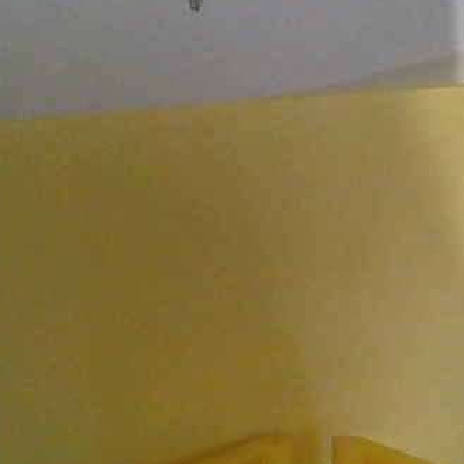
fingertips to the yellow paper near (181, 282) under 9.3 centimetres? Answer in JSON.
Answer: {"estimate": true}
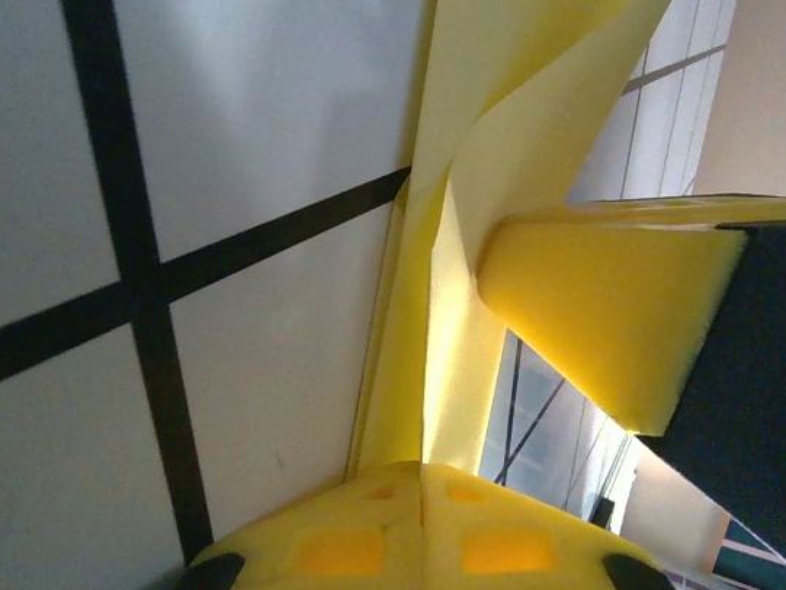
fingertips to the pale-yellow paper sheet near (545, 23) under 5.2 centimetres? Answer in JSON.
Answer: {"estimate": false}
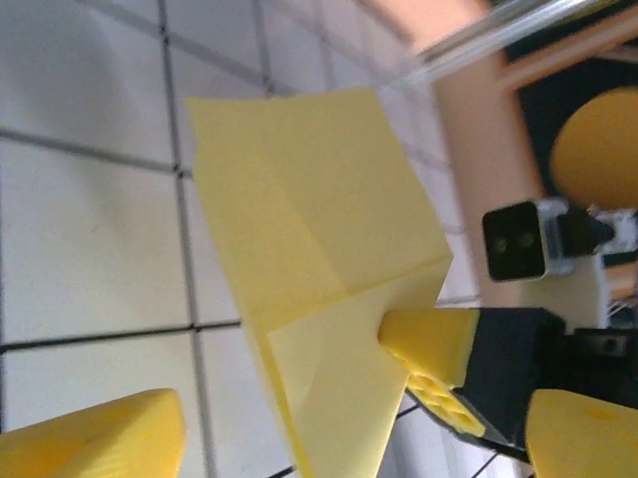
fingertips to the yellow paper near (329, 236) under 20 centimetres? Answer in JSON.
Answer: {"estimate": true}
